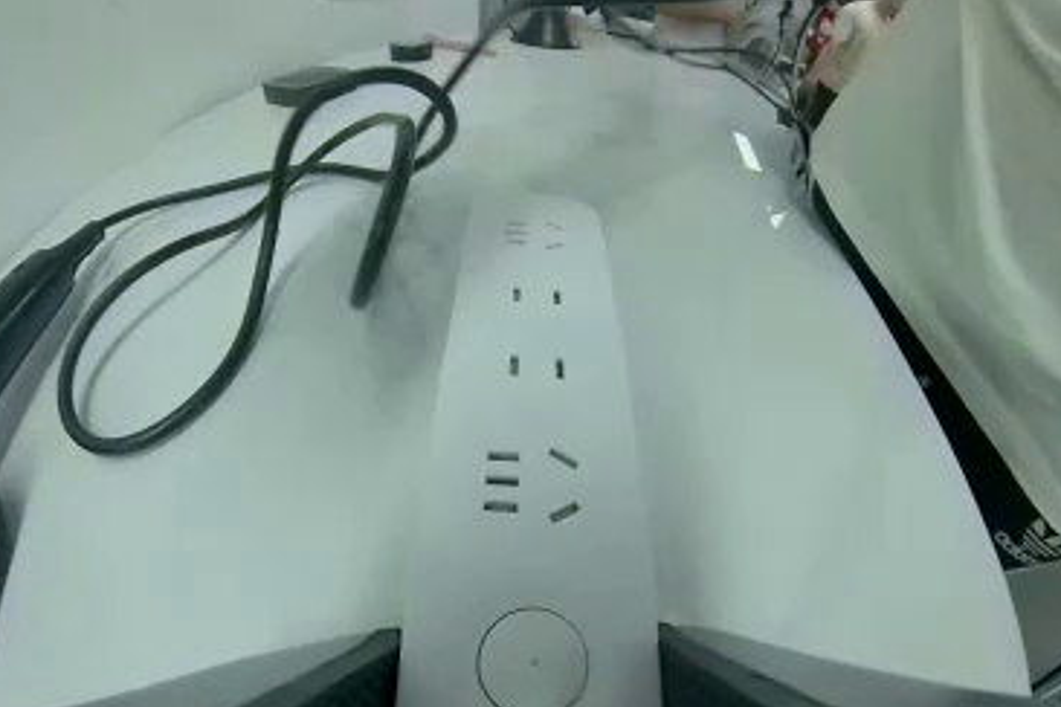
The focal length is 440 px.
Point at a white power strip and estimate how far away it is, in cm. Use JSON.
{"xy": [529, 676], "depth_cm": 9.1}
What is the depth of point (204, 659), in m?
0.093
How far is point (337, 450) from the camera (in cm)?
13.1
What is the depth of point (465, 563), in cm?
10.2
